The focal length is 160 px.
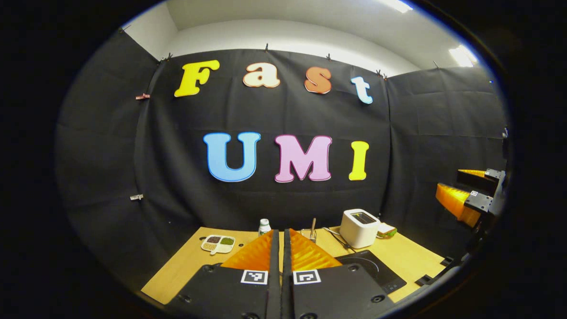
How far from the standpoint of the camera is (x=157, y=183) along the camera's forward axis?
0.729 m

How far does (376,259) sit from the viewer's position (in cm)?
41.6

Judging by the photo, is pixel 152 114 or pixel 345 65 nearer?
pixel 152 114

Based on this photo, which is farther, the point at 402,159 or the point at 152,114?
the point at 402,159

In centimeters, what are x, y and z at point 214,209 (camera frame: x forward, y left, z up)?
(83.6, 42.6, -35.4)

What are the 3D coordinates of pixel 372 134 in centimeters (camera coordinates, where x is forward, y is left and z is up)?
(97.6, -65.1, 20.7)

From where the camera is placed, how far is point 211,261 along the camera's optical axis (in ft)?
1.599

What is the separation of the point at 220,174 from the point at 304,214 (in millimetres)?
609

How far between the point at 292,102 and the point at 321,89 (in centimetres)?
24.9

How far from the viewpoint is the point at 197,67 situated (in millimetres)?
795

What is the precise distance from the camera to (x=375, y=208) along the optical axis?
1.000 meters

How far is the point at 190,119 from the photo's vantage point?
2.639 ft

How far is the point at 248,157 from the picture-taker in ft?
2.887

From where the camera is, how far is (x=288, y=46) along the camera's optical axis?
36.48 inches

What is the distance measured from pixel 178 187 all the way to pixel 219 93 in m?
0.721

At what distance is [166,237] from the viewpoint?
0.680 metres

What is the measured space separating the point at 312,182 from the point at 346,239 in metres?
0.449

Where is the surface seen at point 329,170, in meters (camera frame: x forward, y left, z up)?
(0.947, -0.292, -0.078)

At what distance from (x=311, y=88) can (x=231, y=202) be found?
0.990 m

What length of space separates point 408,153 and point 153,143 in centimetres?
176.3
